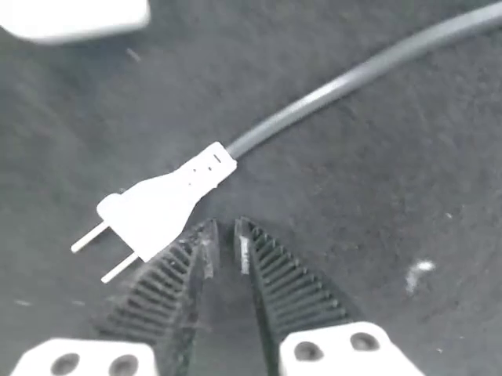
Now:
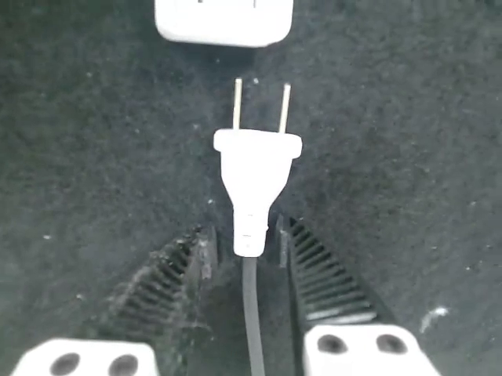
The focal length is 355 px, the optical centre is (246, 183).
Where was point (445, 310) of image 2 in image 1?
[431, 265]
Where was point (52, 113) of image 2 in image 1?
out of view
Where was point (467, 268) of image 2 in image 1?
[448, 215]
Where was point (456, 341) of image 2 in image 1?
[456, 296]
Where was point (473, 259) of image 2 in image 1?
[452, 205]
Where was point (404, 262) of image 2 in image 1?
[367, 220]
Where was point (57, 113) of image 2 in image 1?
out of view
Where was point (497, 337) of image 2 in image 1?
out of view
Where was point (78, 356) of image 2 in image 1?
on the gripper
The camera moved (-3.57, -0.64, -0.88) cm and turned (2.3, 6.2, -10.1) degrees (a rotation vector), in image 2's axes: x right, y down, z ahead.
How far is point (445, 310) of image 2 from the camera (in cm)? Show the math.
Same point in image 1: (431, 265)
Lens distortion: small
Without the rotation = (431, 265) rotated by (-2.3, -6.2, 10.1) degrees = (369, 303)
Disparity in x = 369 - 445 = -76 px
Pixels from centre = 369 - 246 = 123 px
Depth = (focal length · move right - pixels from centre · move ahead) / disparity = (355 · (-3.57) - 123 · (-0.88)) / (-76) = (-1267.35 - (-108.24)) / (-76) = -1159.11 / (-76) = 15.3 cm
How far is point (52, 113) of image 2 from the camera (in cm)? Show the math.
Same point in image 1: out of view, so can't triangulate
Depth by eye ≈ 9.3 cm
